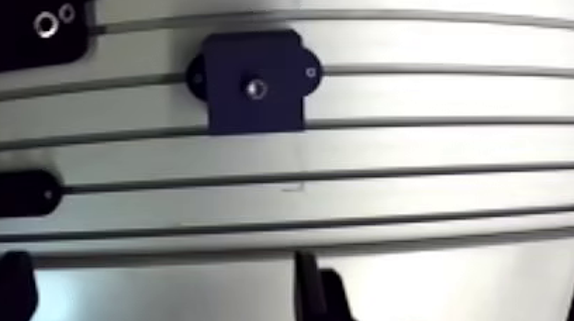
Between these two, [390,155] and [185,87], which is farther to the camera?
[390,155]

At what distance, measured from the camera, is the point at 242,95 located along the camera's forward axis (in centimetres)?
41.0

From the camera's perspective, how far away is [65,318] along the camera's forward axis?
530 mm

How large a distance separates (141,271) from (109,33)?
9.20 inches

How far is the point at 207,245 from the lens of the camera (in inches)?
20.74

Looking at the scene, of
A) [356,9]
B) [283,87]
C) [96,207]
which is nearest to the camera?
[283,87]

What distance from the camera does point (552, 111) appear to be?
1.660 feet

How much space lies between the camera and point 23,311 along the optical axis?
0.150 meters

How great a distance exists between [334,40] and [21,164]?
0.320 meters

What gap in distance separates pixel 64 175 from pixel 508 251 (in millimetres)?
465

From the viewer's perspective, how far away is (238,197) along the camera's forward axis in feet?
1.679

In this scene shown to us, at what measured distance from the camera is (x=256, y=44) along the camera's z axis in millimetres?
399

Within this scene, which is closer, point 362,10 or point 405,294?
point 362,10

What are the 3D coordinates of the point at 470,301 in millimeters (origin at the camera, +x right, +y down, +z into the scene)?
(205, 153, 558)

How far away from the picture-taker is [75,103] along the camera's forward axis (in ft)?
1.541

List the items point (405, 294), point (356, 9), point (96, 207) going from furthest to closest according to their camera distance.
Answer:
point (405, 294)
point (96, 207)
point (356, 9)

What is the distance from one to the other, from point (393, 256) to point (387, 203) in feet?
0.184

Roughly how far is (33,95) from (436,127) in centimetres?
38.5

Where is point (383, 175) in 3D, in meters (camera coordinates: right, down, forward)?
(0.093, 0.014, 0.519)

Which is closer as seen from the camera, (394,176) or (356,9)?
(356,9)

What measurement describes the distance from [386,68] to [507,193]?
187 millimetres

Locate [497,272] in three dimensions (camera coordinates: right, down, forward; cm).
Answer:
(23.1, 11.8, 54.9)

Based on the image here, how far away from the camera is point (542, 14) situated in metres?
0.474
